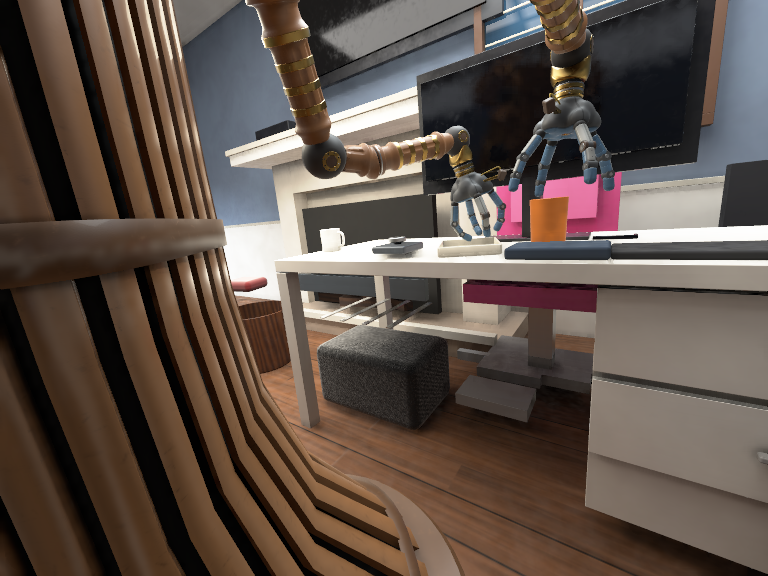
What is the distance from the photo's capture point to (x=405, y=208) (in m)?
2.16

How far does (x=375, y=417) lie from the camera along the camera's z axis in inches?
56.57

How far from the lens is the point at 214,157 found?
3.98 m

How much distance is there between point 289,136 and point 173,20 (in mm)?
2014

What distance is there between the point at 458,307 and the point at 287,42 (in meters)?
1.97

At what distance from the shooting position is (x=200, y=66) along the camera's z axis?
3.72 m

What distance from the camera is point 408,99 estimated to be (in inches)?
67.90

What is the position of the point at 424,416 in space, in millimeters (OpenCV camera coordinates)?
(167, 531, 1339)

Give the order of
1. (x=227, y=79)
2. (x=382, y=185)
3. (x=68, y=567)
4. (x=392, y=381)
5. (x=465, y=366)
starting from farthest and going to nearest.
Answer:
(x=227, y=79) → (x=382, y=185) → (x=465, y=366) → (x=392, y=381) → (x=68, y=567)

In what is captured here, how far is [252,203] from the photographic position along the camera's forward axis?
3769mm

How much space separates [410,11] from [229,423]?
2.68 meters

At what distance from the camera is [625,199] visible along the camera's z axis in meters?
1.79

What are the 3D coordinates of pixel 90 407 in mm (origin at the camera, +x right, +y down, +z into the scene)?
(-212, 86, 234)

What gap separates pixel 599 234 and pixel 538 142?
1.981ft

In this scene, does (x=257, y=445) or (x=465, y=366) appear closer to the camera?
(x=257, y=445)

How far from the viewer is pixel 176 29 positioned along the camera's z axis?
419 millimetres

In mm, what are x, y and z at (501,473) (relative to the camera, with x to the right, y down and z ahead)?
(394, 621, 1086)

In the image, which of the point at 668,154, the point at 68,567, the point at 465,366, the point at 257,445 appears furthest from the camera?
the point at 465,366

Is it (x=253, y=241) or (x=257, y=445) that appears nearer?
(x=257, y=445)

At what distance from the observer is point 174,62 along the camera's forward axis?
402 mm

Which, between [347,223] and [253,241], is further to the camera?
[253,241]

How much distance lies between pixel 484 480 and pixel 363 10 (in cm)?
294.7

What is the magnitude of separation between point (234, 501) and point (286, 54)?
0.74 metres
